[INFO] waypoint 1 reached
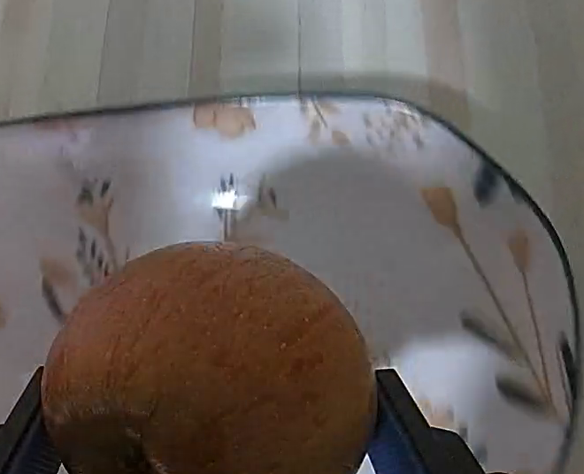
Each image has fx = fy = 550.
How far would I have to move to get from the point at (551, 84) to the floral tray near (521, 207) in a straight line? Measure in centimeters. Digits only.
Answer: 5.9
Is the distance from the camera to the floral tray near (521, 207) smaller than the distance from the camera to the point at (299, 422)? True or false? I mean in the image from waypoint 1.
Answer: False
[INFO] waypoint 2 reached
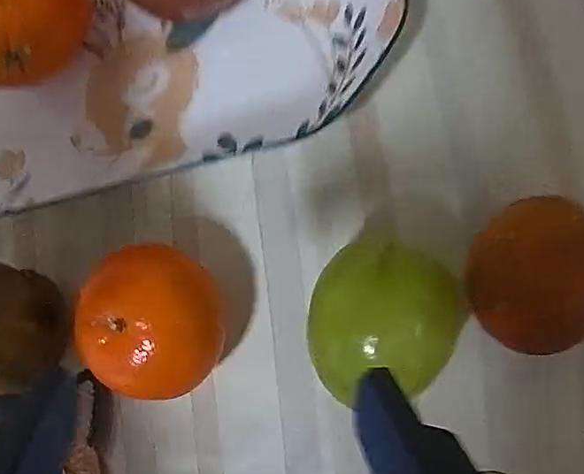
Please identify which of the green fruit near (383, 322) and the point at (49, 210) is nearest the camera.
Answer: green fruit near (383, 322)
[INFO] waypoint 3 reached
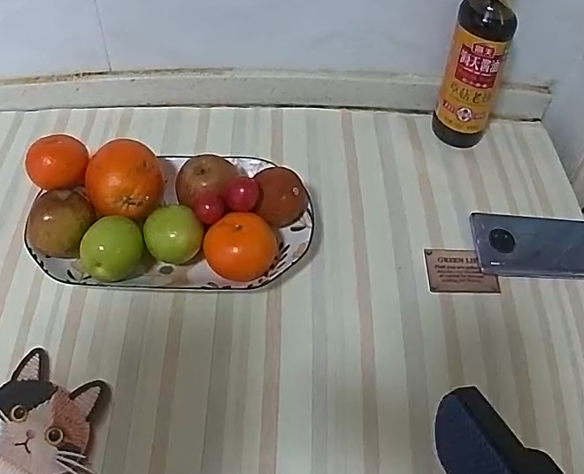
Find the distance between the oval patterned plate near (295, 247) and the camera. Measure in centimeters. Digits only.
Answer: 49.6
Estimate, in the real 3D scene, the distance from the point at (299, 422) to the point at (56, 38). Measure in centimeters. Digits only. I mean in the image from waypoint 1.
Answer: 19.2
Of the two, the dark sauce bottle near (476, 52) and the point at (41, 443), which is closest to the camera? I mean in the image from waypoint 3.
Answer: point at (41, 443)
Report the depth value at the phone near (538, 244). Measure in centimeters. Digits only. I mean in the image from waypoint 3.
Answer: 53.2
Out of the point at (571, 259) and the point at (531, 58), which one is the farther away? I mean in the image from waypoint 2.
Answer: point at (531, 58)
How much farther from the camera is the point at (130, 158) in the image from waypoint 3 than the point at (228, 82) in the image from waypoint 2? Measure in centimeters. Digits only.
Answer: 23.6
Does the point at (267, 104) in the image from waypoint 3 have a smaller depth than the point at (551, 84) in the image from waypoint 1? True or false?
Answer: False
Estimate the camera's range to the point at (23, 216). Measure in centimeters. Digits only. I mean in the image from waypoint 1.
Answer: 18.4
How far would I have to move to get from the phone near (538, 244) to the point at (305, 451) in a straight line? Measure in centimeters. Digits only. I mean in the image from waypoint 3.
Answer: 31.9
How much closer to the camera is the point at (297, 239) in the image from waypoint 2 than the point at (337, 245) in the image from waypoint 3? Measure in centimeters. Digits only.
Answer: 29.5
